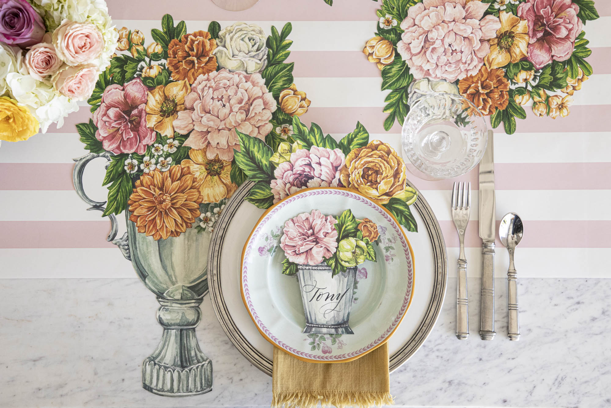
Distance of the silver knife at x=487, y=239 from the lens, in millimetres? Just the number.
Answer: 558
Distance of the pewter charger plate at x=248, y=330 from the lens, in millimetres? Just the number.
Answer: 544
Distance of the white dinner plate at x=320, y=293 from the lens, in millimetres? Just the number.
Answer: 533
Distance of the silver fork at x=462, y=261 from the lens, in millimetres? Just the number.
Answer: 555
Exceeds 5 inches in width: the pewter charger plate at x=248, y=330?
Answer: yes
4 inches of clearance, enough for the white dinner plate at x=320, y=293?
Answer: no
